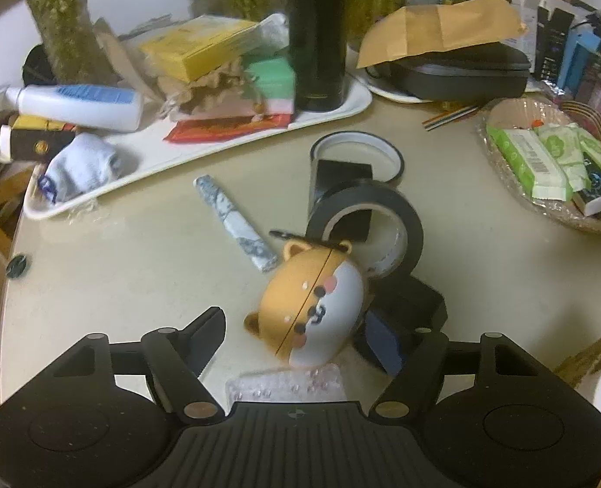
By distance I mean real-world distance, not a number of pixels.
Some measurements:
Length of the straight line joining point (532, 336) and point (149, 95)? 449mm.
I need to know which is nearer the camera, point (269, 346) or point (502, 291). Point (269, 346).
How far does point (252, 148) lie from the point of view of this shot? 314mm.
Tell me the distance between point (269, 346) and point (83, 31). 439mm.
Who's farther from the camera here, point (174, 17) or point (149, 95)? Point (174, 17).
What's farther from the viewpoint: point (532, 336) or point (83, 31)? Point (83, 31).
